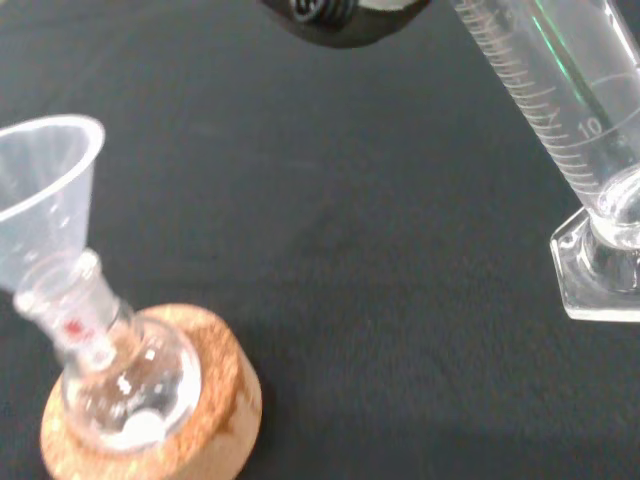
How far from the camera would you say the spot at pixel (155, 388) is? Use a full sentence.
The z-distance from the camera to the spot at pixel (155, 388) is 8.5in.

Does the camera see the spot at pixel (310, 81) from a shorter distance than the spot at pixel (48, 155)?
no

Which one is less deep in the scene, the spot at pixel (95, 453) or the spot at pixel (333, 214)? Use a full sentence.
The nearer to the camera, of the spot at pixel (95, 453) and the spot at pixel (333, 214), is the spot at pixel (95, 453).

